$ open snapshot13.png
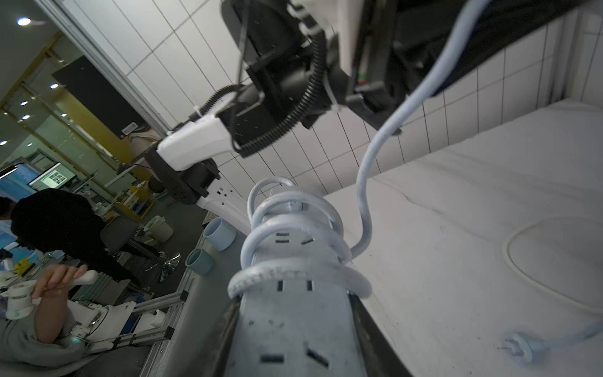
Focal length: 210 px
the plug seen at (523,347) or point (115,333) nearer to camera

The plug seen at (523,347).

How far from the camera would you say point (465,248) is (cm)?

Approximately 43 centimeters.

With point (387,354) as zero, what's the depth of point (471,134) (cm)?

Approximately 57 centimeters.

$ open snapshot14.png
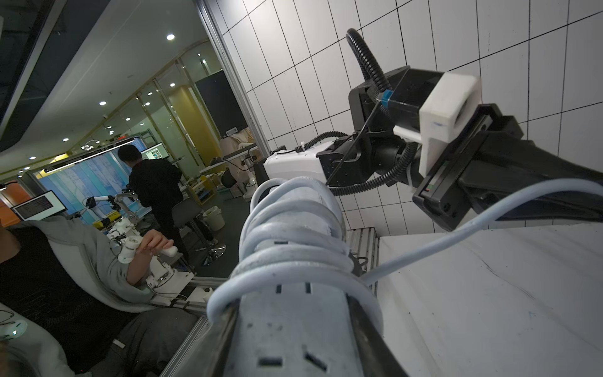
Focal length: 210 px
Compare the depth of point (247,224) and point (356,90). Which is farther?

Point (356,90).

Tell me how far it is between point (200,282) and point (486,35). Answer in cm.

Approximately 116 centimeters.

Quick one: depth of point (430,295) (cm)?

Approximately 52 centimeters.

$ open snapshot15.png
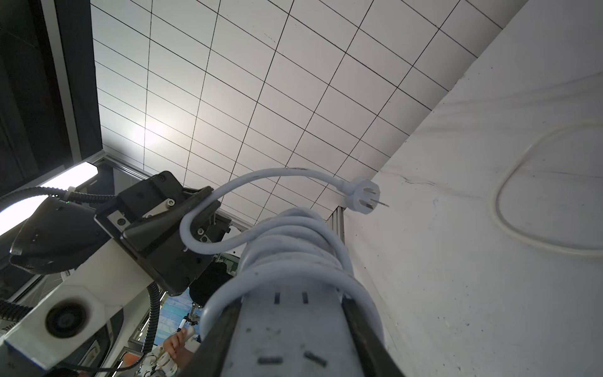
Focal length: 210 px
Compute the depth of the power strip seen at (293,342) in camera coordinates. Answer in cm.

Approximately 7 centimeters.

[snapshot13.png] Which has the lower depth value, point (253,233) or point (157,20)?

Point (253,233).

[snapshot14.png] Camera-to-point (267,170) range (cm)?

Approximately 45 centimeters.

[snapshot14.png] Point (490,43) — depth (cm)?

Approximately 46 centimeters.

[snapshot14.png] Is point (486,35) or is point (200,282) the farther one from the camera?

Point (200,282).

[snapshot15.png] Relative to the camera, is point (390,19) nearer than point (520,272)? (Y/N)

N.

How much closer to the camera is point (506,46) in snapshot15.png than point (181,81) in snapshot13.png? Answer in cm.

16 centimeters.

